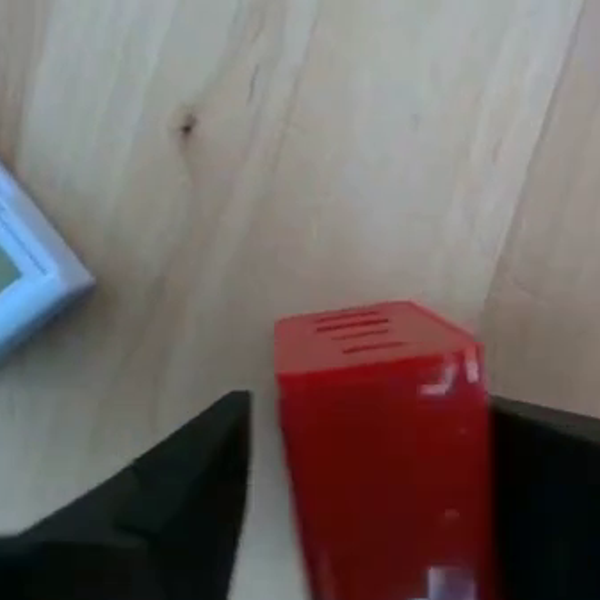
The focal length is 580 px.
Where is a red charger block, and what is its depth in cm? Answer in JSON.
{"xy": [380, 365], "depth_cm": 7.4}
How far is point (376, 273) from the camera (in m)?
0.112
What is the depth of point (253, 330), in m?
0.113
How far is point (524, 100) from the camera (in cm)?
10.8
